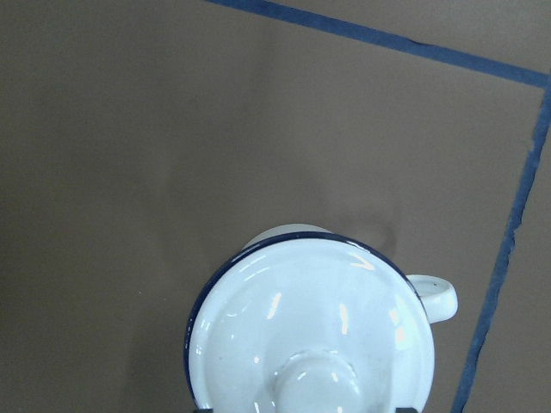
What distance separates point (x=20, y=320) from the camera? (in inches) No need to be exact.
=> It's 11 in away.
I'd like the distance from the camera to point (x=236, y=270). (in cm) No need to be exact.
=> Point (x=236, y=270) sits about 17 cm away.
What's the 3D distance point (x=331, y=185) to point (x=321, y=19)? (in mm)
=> They're about 109 mm apart.
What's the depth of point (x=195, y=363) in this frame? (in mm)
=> 171 mm or so.
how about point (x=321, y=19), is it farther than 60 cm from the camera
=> No.
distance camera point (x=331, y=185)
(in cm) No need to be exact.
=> That's 27 cm.
